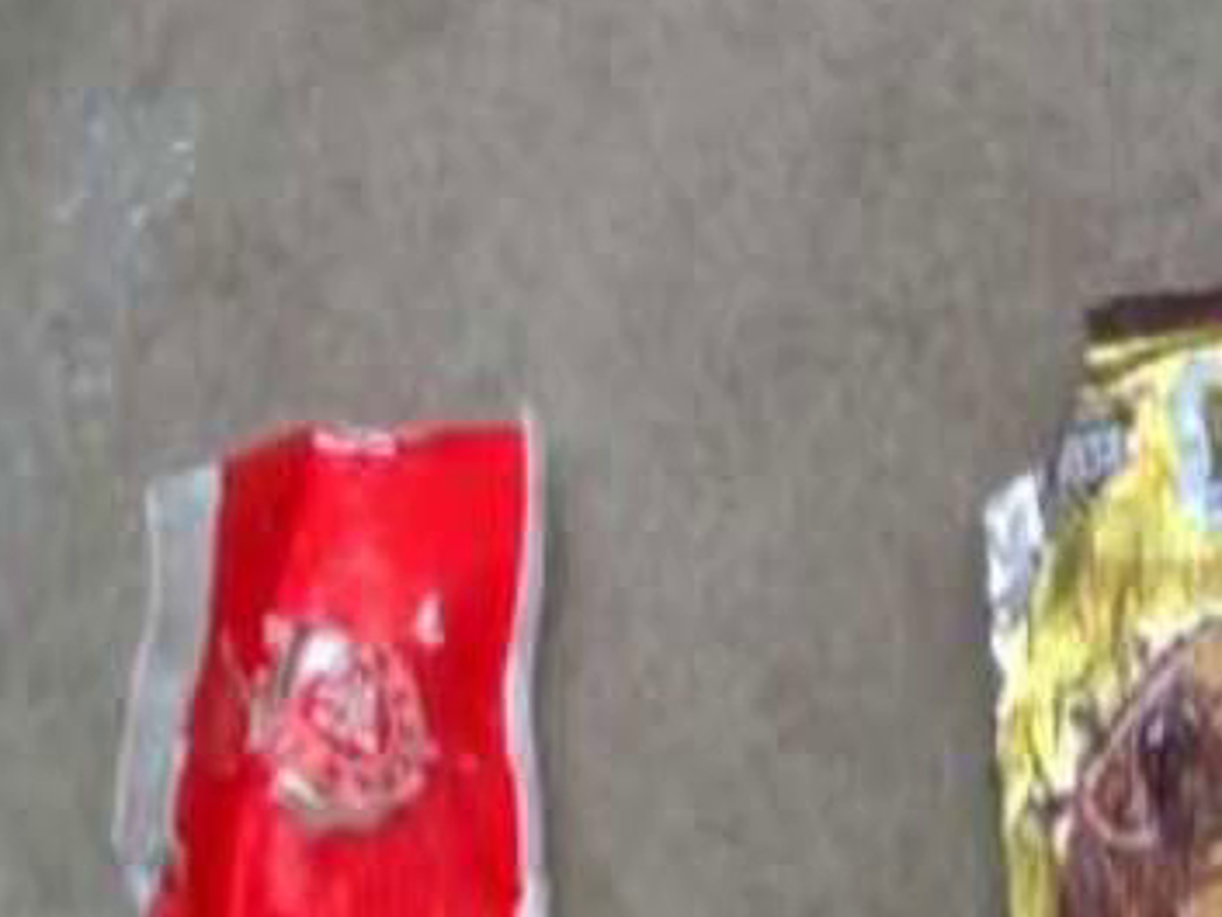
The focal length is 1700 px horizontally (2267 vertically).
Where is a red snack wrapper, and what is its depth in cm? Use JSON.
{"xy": [324, 814], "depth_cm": 36.4}
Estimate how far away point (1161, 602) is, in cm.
37.5
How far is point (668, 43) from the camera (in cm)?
51.2
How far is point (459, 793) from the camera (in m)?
0.38
